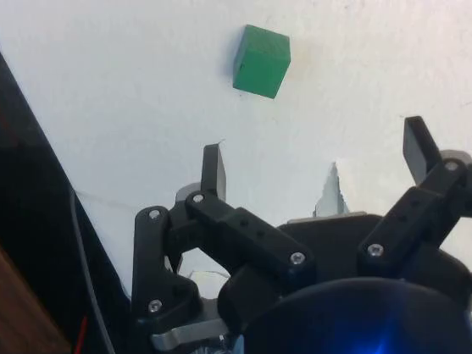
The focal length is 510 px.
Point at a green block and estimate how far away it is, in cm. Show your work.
Position in the image: (262, 60)
Edges: (252, 92), (271, 31)
Apparent size = sqrt((271 - 252)^2 + (92 - 31)^2) = 64 px
True size ≈ 6.6 cm
Depth = focal length * true size / apparent size = 510 * 6.6 / 64 = 52.6 cm
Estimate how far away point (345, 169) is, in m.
0.697
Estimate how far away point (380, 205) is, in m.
0.746
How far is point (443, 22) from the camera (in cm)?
54.4
